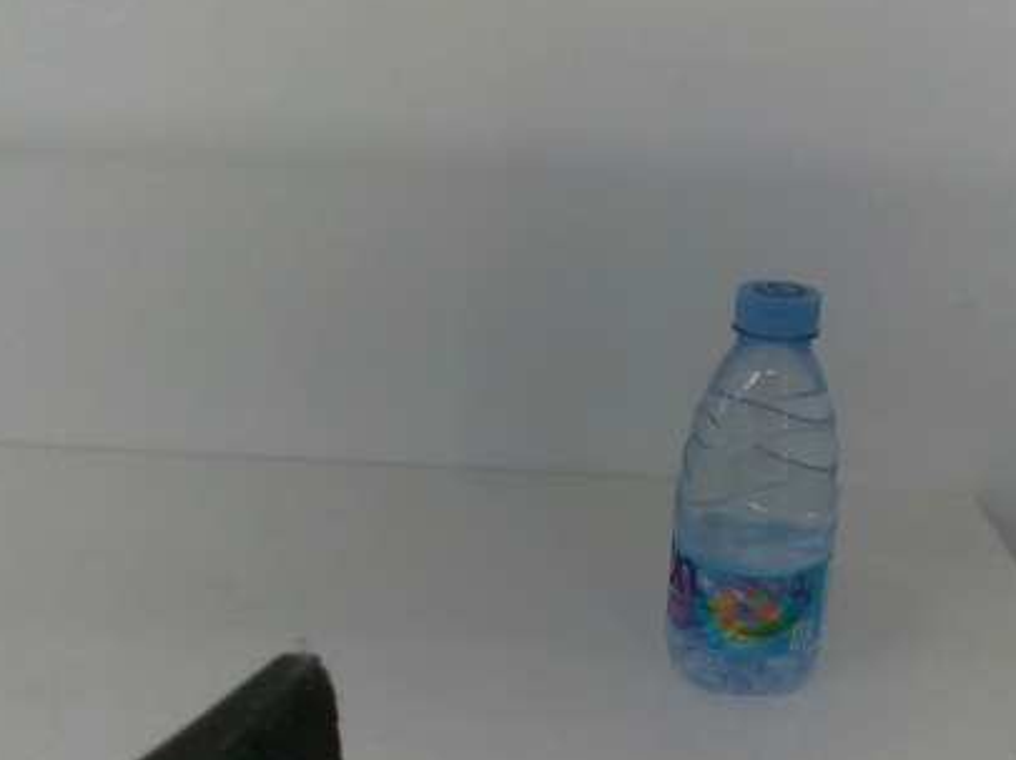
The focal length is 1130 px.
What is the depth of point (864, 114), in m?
0.584
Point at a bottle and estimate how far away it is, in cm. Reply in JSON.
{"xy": [758, 485], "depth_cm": 43.5}
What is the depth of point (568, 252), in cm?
61.2
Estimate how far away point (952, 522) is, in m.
0.647
